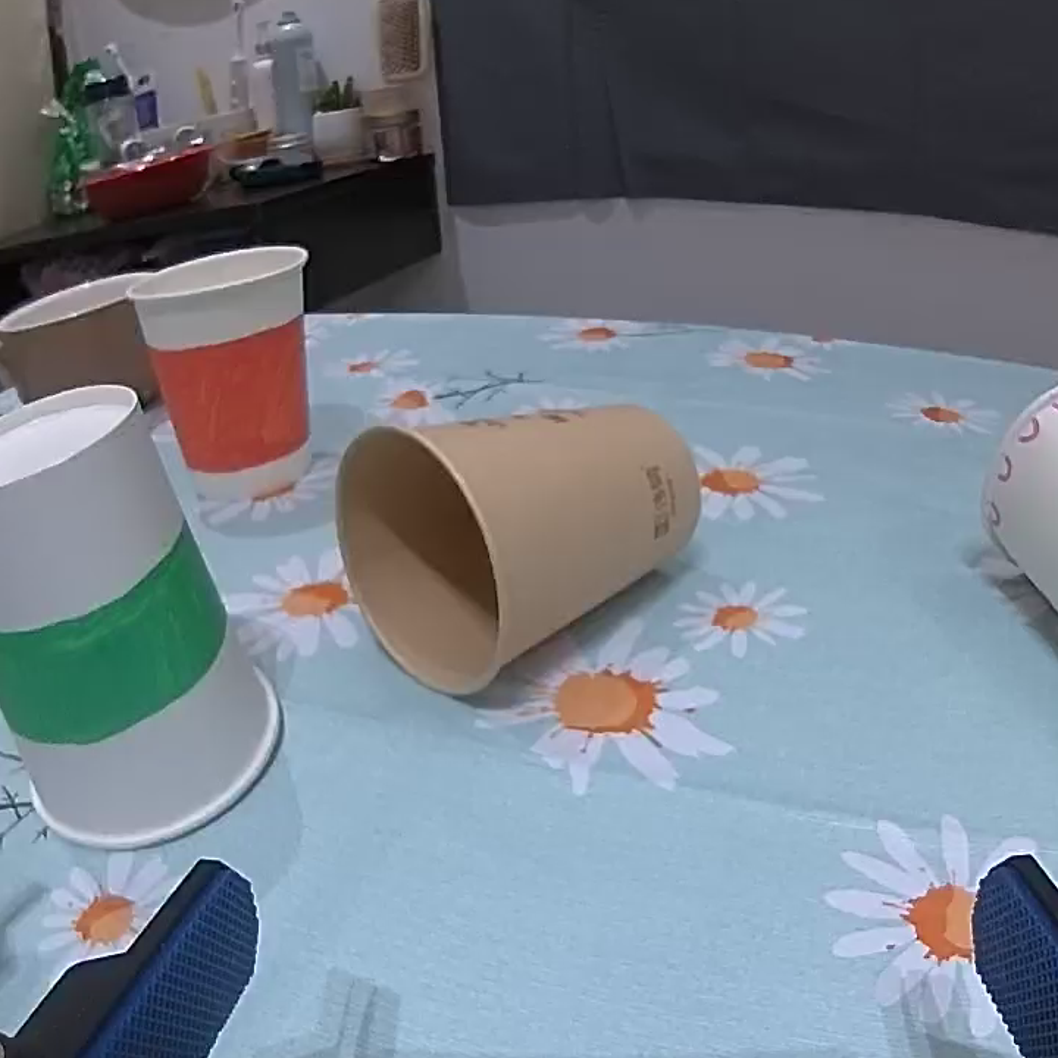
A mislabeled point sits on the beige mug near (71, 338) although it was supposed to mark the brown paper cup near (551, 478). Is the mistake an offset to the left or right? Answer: left
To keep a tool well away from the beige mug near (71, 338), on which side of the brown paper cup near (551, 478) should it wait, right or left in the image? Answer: right
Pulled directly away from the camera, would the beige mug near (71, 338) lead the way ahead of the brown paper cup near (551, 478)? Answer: yes
